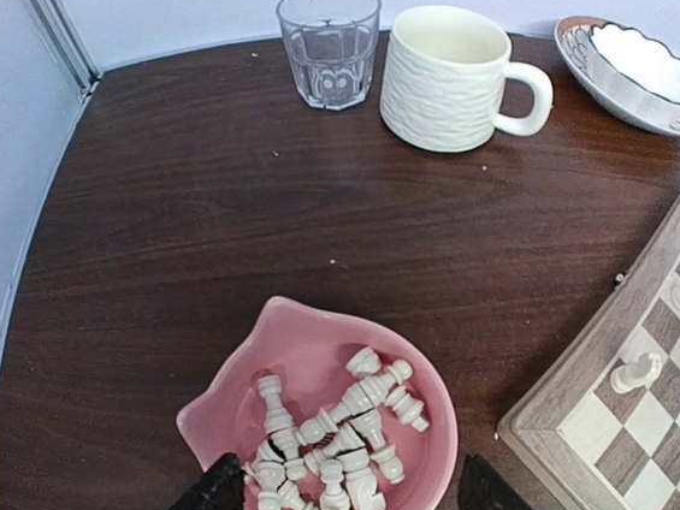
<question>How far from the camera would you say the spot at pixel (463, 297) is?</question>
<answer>25.3cm</answer>
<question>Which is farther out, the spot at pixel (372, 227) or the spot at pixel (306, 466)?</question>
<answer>the spot at pixel (372, 227)</answer>
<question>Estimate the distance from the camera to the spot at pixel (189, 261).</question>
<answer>27.6cm</answer>
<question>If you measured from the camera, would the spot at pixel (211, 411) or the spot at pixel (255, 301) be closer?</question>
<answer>the spot at pixel (211, 411)</answer>
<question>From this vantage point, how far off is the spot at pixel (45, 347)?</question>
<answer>24.8cm</answer>
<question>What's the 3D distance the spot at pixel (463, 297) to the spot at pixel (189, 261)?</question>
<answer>19.0cm</answer>
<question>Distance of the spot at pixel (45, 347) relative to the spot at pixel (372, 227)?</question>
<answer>26.5cm</answer>
